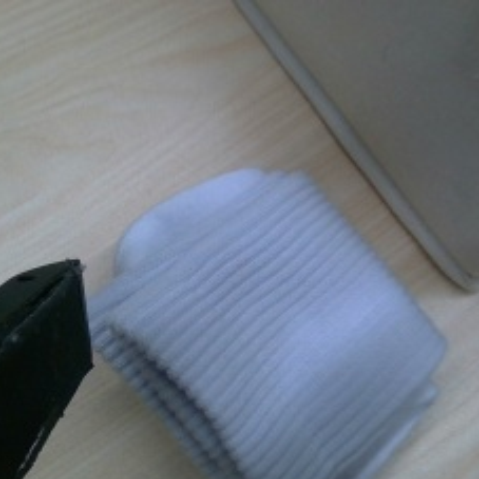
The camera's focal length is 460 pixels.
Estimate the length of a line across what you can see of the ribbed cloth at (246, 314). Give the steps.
Physical span ≈ 10.8 cm
Endpoints: (157, 208), (376, 467)
Span in pixels = sqrt((376 - 157)^2 + (467 - 208)^2) = 339 px
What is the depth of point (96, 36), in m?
0.190
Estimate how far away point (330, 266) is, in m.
0.141
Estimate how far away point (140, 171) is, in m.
0.174
